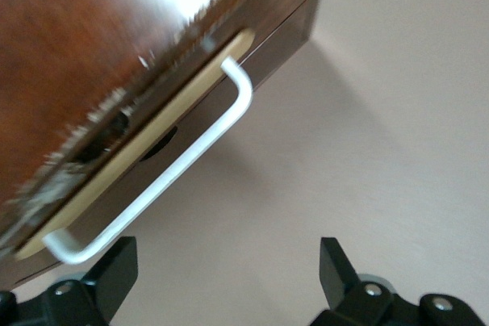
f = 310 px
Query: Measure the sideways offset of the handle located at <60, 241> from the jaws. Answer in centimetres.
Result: 11 cm left
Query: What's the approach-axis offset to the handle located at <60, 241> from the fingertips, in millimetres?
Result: 27 mm
